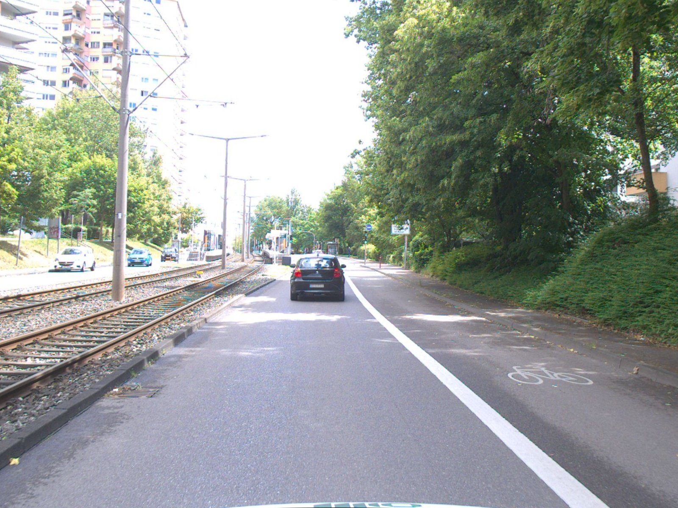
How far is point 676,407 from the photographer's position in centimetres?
710

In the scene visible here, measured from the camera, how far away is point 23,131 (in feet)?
140

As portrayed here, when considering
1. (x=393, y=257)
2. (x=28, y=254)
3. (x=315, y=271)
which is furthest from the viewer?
(x=393, y=257)

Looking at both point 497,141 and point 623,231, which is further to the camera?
point 497,141

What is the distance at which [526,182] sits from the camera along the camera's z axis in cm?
2476

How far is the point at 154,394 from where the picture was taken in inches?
288

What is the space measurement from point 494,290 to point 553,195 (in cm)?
363

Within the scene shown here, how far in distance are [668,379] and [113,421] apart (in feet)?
21.4

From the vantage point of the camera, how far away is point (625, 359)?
9.63 meters

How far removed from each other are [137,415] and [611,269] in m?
11.3

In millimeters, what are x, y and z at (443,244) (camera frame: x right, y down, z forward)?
(5704, -492, 37429)

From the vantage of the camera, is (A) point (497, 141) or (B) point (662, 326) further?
(A) point (497, 141)

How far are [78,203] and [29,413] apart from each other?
240 feet

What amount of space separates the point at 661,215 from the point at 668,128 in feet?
8.79

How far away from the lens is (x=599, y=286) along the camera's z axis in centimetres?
1513

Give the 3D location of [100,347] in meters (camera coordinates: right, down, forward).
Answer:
(-3.95, 1.48, 11.30)

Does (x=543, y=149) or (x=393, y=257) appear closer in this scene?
(x=543, y=149)

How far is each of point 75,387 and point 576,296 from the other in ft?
39.1

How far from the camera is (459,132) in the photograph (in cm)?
1941

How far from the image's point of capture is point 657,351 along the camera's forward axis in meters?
10.2

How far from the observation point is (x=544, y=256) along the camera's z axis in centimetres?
2156

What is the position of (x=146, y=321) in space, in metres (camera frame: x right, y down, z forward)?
(-4.29, 1.44, 15.24)

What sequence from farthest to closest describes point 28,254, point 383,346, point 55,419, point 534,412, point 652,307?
point 28,254 → point 652,307 → point 383,346 → point 534,412 → point 55,419
